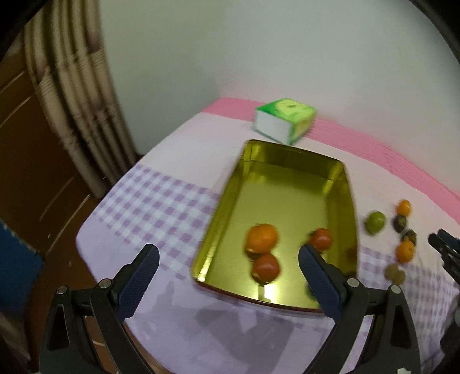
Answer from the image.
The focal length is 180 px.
grip width for the large orange near x=262, y=236: 3.6 centimetres
closest between the green tissue box and the large orange near x=262, y=236: the large orange
the tray observed depth: 27.8 centimetres
